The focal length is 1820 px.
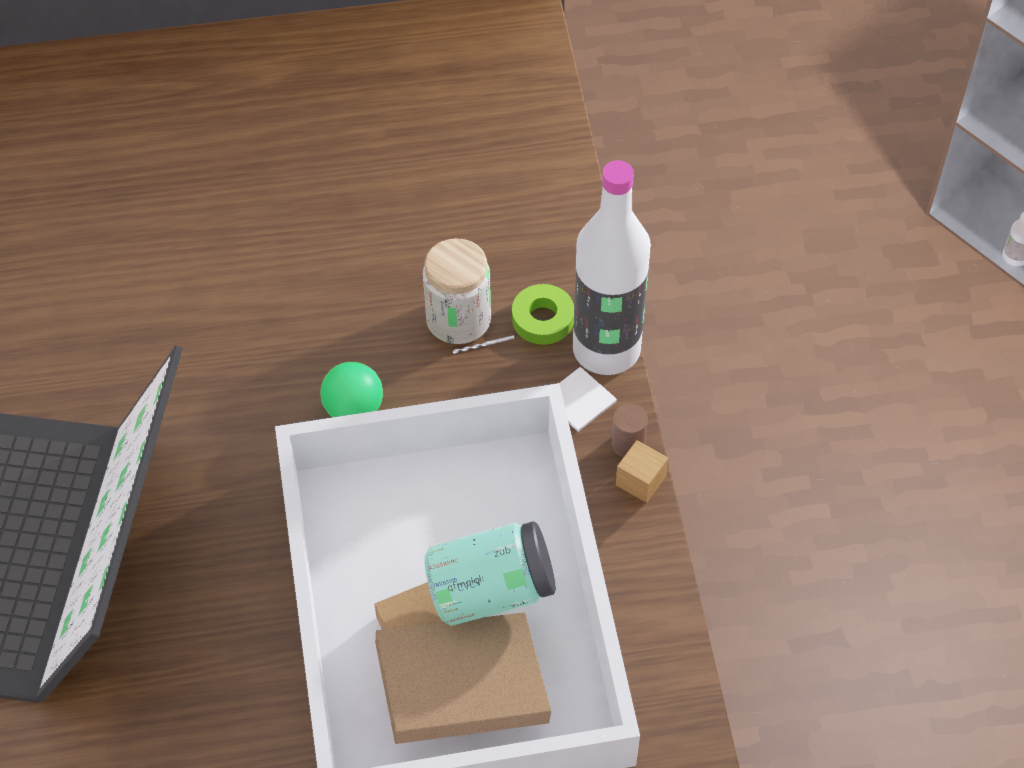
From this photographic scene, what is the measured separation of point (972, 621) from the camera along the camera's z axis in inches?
110.92

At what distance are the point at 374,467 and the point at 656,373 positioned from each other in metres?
1.196

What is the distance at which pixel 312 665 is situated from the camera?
1.744 metres

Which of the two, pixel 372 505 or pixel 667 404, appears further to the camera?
pixel 667 404

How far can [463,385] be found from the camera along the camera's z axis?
200.8cm

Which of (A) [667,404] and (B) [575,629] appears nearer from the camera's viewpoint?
(B) [575,629]

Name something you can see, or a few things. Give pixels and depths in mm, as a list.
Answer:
- tile (584,398): 1992 mm
- cube (641,471): 1901 mm

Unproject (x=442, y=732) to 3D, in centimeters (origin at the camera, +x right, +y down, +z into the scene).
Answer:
(-6.5, 32.8, 171.8)

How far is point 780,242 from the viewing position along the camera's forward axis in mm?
3224

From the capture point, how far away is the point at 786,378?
120.72 inches

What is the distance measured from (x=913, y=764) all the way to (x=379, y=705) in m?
1.174

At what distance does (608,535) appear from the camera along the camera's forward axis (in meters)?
1.904

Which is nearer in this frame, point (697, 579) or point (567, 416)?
point (567, 416)

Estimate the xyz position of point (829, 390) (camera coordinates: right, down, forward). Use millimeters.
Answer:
(531, 11, 3053)

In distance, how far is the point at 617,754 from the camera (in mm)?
1731

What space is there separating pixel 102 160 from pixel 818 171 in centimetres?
154.1

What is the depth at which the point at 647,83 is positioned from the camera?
343.3 centimetres

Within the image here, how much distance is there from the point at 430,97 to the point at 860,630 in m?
1.125
